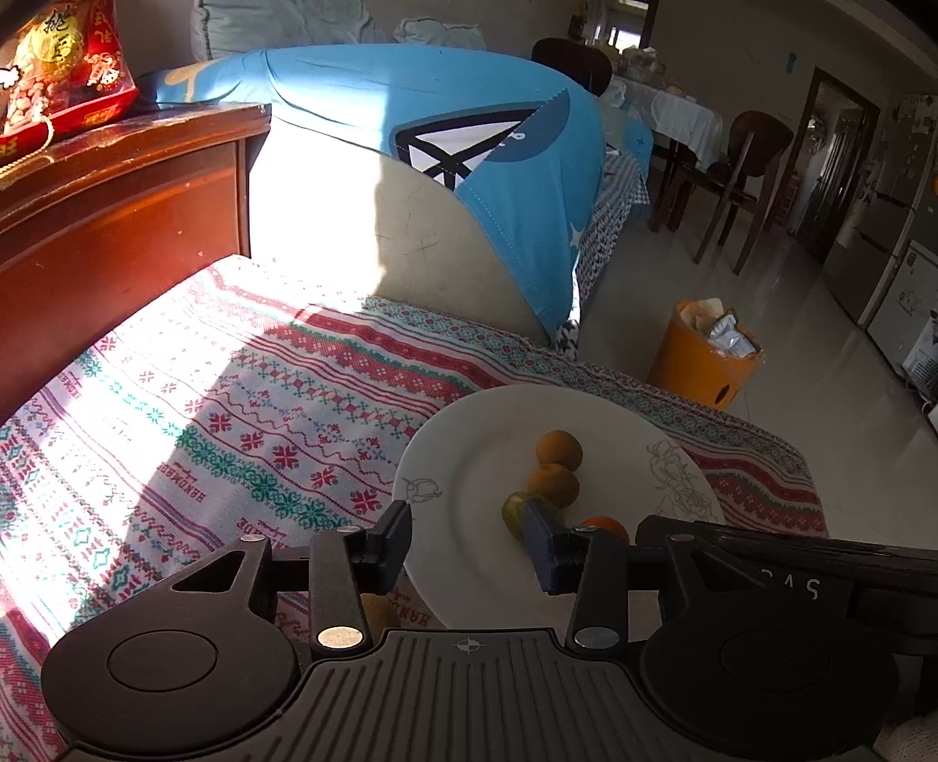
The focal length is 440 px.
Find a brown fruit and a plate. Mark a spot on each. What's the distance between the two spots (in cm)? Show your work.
Brown fruit: at (558, 445), depth ~ 25.7 cm
Plate: at (470, 456), depth ~ 26.2 cm
Gap across the image ~ 5.3 cm
Depth gap = 26.2 - 25.7 = 0.5 cm
Total distance = sqrt(gap across the image**2 + depth gap**2) = sqrt(5.3**2 + 0.5**2) = 5.3 cm
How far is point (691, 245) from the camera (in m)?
1.989
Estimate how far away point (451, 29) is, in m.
0.884
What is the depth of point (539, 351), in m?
0.358
